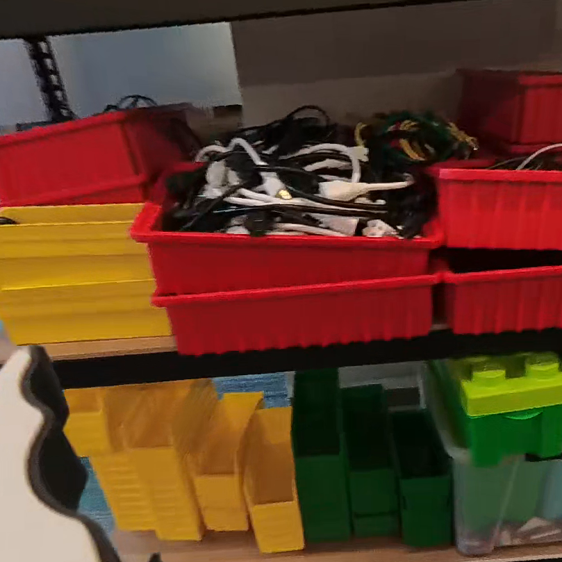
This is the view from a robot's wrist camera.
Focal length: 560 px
(1) The spot at pixel [331, 185] or the spot at pixel [199, 164], which one's closer?
Solution: The spot at pixel [331, 185]
(2) How far is the spot at pixel [267, 350] from where the picture was taken? [centimetres] No need to be exact.
Solution: 89 centimetres
(3) For this image, determine the depth of the spot at pixel [515, 211]. [centimetres] No need to be exact.
Solution: 74 centimetres
(4) Which one is closer to the lens, the spot at pixel [141, 471] or the spot at pixel [180, 196], in this image?
Solution: The spot at pixel [180, 196]
(5) Is the gap between the camera and the spot at pixel [199, 462] smaller than 80 centimetres? Return a boolean.
Solution: False
